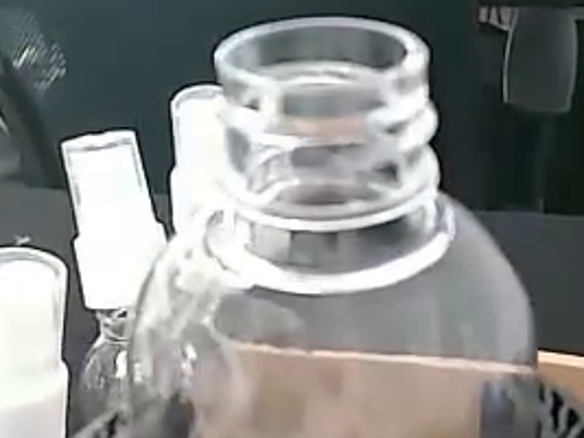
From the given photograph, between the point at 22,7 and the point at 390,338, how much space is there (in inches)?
30.40

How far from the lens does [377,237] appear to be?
10.4 cm

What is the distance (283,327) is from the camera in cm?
10.5

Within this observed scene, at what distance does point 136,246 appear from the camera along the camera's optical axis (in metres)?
0.26

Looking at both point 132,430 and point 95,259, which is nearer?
point 132,430

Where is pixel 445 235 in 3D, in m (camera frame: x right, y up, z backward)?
(0.017, -0.002, -0.109)

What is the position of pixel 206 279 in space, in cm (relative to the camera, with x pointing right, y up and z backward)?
(-0.9, -0.7, -10.9)

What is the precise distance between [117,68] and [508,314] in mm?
764

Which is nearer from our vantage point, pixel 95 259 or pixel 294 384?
pixel 294 384

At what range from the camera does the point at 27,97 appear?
2.915 ft

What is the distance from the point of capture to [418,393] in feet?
0.34

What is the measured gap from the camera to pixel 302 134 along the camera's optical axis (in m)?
0.10

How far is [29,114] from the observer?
0.90m

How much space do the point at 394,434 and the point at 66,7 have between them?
2.474 feet

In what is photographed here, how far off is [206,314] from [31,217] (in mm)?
463

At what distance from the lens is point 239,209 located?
10.5cm

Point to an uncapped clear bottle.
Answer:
(322, 220)
